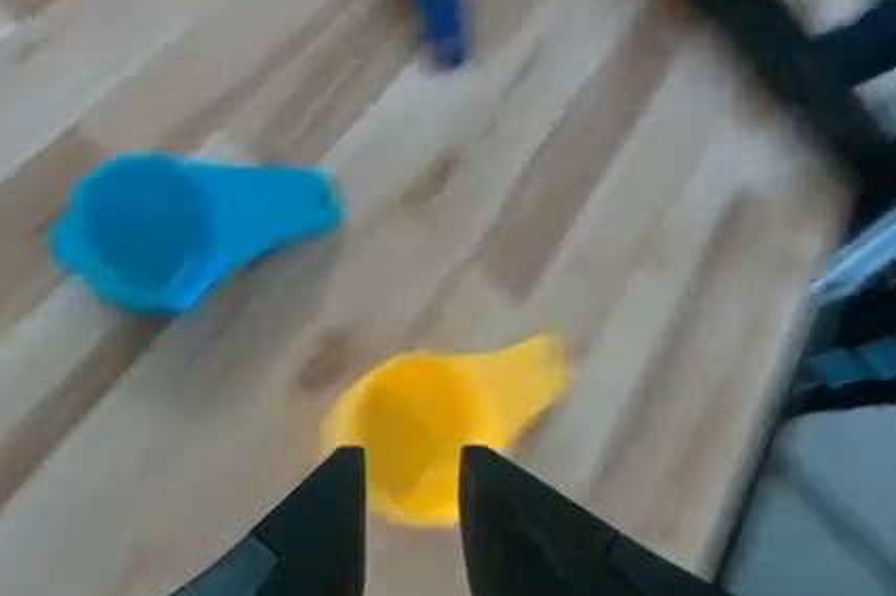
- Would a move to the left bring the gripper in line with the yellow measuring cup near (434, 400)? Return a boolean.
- False
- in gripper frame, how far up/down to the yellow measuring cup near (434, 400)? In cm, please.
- Shift 6.4 centimeters down.
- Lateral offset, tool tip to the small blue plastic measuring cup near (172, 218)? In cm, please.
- Close to 8.9 centimeters to the left.
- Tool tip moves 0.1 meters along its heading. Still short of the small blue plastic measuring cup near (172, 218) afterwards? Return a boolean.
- True
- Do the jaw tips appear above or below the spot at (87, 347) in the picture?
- In the picture, the jaw tips are below the spot at (87, 347).
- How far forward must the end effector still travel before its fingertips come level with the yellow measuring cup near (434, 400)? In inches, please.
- That'd be 7.2 inches.
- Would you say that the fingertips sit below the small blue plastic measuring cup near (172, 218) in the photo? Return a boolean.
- True.
